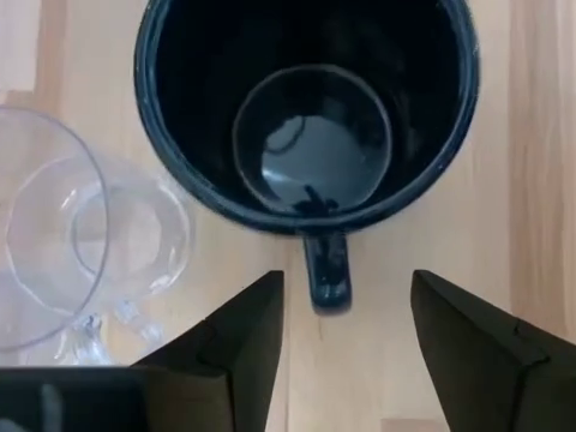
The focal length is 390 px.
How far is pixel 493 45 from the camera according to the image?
202 millimetres

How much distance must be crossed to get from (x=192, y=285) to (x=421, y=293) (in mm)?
133

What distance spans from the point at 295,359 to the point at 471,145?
143mm

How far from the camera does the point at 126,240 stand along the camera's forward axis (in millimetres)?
204

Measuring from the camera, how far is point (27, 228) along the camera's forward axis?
0.682 feet

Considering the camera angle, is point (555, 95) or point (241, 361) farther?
point (555, 95)

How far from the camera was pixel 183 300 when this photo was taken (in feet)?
0.66

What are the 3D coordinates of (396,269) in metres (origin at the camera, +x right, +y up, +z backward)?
(0.056, -0.027, -0.195)

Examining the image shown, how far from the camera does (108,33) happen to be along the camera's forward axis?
21.5 cm

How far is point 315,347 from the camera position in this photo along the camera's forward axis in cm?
19.4

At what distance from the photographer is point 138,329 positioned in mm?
200

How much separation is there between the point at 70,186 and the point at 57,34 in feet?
0.27

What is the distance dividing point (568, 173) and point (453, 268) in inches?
3.18

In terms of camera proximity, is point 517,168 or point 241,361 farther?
point 517,168

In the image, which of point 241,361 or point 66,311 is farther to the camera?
point 66,311

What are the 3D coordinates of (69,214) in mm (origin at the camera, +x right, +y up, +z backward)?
(-112, 1, -207)

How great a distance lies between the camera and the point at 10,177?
0.21 m

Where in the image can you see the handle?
(327, 267)
